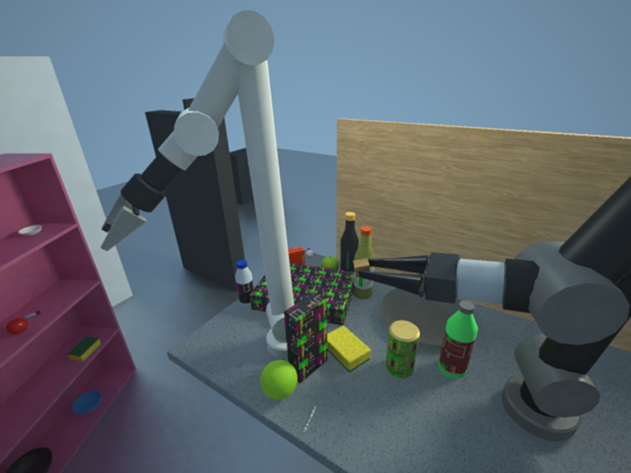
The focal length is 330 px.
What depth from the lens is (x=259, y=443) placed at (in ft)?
4.731

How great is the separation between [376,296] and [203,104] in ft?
2.413

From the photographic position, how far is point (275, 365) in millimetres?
711

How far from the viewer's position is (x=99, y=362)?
1.804m

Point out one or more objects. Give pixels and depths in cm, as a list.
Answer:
- box [307,335]: 71.3 cm
- block [360,266]: 58.4 cm
- bottle [244,283]: 95.9 cm

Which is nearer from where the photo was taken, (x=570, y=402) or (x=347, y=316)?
(x=570, y=402)

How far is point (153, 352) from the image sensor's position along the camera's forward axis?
1919mm

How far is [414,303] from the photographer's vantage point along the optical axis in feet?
3.246

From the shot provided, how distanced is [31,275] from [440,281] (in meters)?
1.675

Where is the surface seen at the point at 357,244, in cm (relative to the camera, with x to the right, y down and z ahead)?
(13.7, 2.7, 106.7)

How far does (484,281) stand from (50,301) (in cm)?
166.9

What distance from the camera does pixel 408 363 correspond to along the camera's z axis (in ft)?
2.412

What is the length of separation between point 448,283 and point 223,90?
477 mm

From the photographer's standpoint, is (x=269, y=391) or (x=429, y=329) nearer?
(x=269, y=391)

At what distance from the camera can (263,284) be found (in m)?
1.007

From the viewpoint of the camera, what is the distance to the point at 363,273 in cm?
57.7

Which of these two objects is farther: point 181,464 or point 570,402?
point 181,464

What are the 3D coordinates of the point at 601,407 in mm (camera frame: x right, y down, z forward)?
(596, 358, 685)
